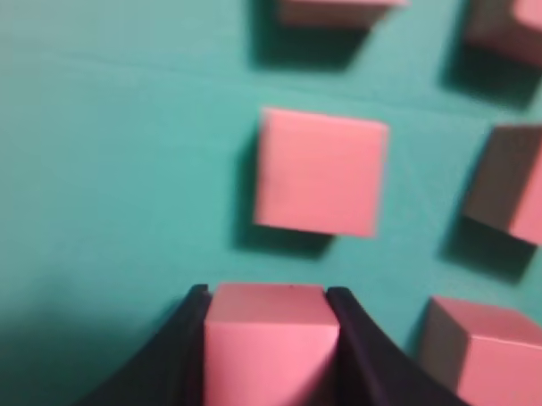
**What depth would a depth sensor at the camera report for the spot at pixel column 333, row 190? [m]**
around 0.12 m

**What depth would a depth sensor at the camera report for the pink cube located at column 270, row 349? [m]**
around 0.09 m

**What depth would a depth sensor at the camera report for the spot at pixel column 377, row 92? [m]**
around 0.14 m

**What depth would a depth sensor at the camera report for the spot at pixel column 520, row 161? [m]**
around 0.13 m

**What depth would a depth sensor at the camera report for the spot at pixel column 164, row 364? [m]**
around 0.08 m

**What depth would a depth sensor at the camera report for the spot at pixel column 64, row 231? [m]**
around 0.15 m

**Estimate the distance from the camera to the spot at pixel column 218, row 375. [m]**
around 0.09 m

